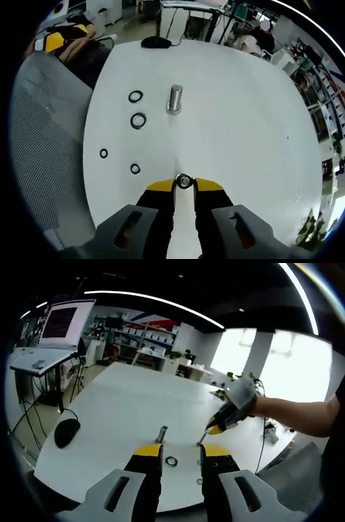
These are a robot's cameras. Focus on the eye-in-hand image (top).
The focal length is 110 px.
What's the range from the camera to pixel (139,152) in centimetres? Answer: 20 centimeters
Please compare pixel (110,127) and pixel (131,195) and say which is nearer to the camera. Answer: pixel (131,195)
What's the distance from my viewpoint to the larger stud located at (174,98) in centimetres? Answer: 20 centimeters
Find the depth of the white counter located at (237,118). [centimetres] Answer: 26 centimeters
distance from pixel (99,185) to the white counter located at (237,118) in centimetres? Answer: 34 centimeters
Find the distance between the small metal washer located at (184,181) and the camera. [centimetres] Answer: 12 centimeters
